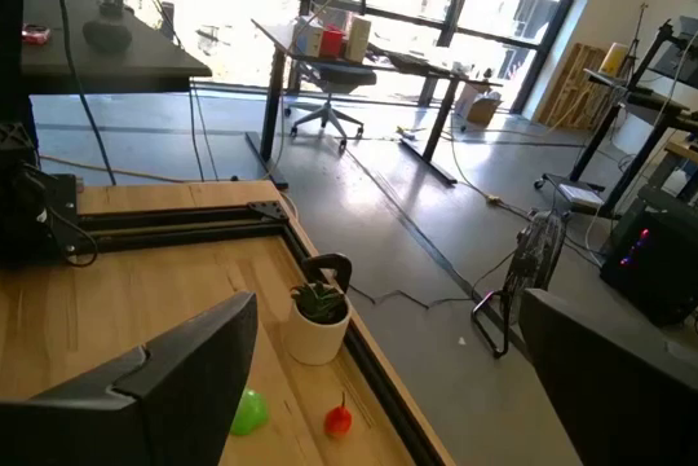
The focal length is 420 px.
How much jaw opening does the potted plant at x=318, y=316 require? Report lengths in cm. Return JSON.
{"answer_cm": 7}

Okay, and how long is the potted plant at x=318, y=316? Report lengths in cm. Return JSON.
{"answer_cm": 10}

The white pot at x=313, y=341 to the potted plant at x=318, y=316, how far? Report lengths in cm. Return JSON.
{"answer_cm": 3}

